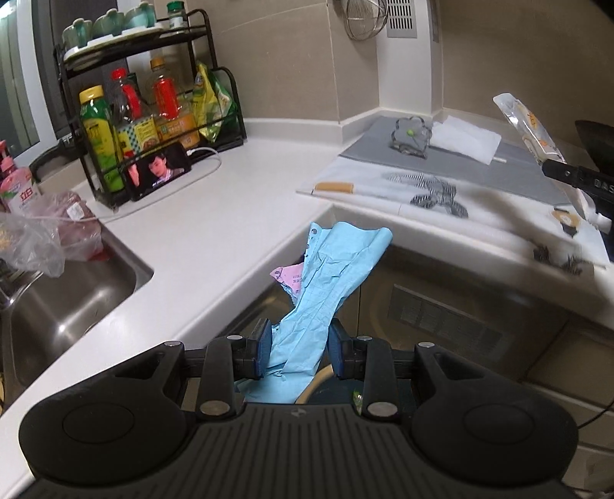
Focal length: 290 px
distance from the surface at x=520, y=213 to the surface at x=304, y=32:
54.5 cm
range to the surface at x=530, y=377:
35.2 cm
the surface at x=319, y=32 depth (from camera):
45.8 cm
lens-to-surface at x=301, y=233 distance:
37.1 cm
